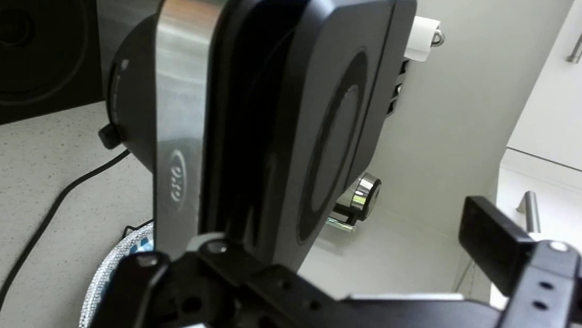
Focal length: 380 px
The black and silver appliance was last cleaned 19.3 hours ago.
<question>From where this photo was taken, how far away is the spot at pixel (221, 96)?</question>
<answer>Around 14.1 centimeters.</answer>
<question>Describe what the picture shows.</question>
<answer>A robot gripper's dark fingers are in front of a black and silver appliance on a pale speckled countertop, with a white roll and white cabinets in the background.</answer>
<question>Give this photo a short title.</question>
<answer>Gripper Beside a Kitchen Appliance</answer>
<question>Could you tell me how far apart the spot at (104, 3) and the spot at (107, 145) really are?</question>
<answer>I'd say 22.7 centimeters.</answer>
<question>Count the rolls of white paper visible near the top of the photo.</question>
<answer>One roll</answer>
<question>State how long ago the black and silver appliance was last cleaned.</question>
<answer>It was last cleaned 19.3 hours ago.</answer>
